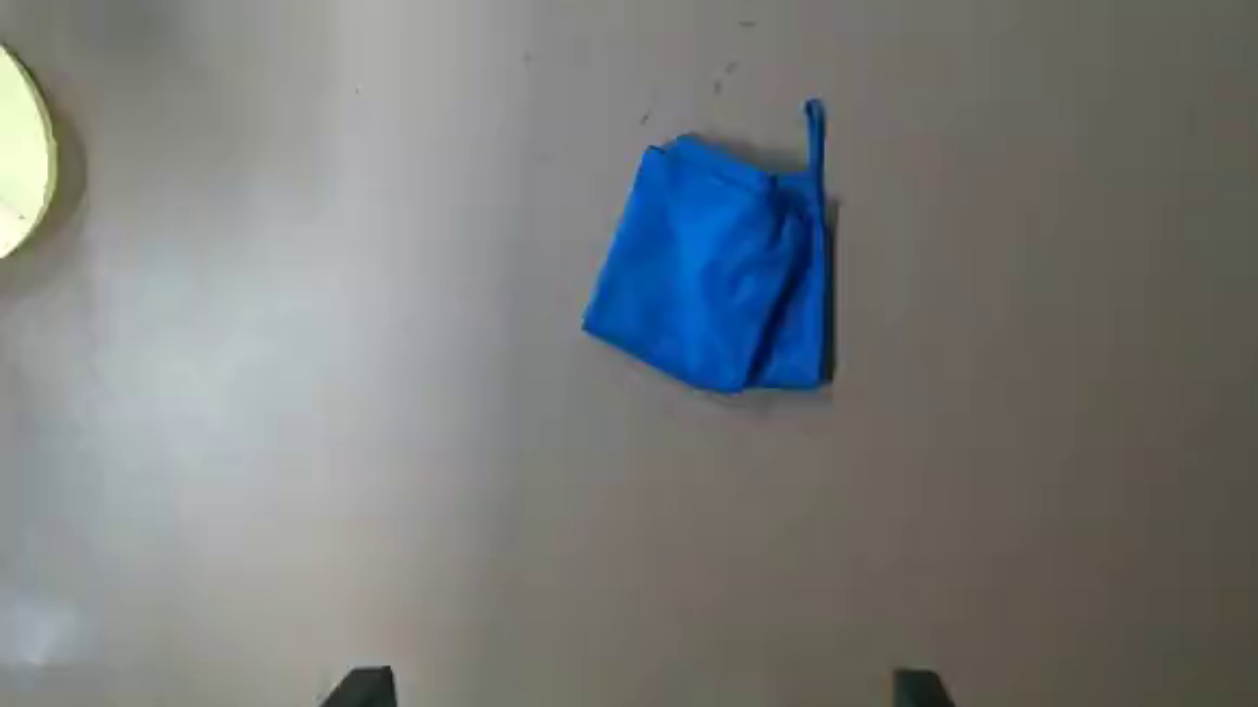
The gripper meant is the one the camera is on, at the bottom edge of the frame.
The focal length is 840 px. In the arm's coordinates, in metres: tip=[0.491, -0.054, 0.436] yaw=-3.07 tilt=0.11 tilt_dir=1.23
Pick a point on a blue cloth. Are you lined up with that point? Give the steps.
Blue cloth: at (719, 270)
Going straight down, the gripper lands at: (712, 333)
Offset right in the image ≈ 0.004 m
Offset up in the image ≈ 0.042 m
Image right, in the arm's axes = (cos(yaw), sin(yaw)) = (cos(-3.07), sin(-3.07)) = (-0.997, -0.072)
Image up, in the arm's axes = (-sin(yaw), cos(yaw)) = (0.072, -0.997)
Move = offset right × image right + offset up × image up = 0.004 × (-0.997, -0.072) + 0.042 × (0.072, -0.997) = (-0.001, -0.042) m
New position = tip + move = (0.491, -0.054) + (-0.001, -0.042) = (0.490, -0.096) m
Distance to move = √((-0.001)² + (-0.042)²) = 0.042 m
Lined up (within 0.02 m)? 0.042 ≥ 0.02, so no
